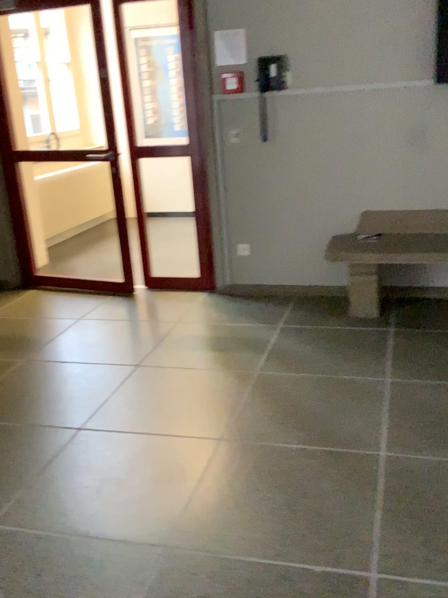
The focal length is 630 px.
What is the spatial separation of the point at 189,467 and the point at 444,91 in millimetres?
2798

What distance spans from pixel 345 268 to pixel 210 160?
4.02ft

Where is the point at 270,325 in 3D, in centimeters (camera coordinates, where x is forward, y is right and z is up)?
(403, 30, -17)

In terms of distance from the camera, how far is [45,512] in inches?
94.6

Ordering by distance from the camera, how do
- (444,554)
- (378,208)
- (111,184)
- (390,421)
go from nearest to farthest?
(444,554)
(390,421)
(378,208)
(111,184)

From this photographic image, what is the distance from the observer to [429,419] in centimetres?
281

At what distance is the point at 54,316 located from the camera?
14.6 feet

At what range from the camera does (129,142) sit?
4584mm

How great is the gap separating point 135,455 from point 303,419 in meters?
0.77

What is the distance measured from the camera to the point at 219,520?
2.28m

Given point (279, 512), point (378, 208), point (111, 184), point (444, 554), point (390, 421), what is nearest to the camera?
point (444, 554)

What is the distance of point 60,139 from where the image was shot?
490cm

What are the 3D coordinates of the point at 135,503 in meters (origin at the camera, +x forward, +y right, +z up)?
(2.41, -0.33, -0.76)

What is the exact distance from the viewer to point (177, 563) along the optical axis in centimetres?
210

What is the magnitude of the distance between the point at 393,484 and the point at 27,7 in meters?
3.99

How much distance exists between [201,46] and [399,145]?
1474 mm

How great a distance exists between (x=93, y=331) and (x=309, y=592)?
255 cm

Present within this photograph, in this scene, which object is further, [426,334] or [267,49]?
[267,49]

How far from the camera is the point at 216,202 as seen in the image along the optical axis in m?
4.55

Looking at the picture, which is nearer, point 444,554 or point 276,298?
point 444,554

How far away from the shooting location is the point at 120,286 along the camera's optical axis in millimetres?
4869

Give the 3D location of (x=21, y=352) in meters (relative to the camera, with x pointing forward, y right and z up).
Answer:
(3.88, -1.22, -0.32)
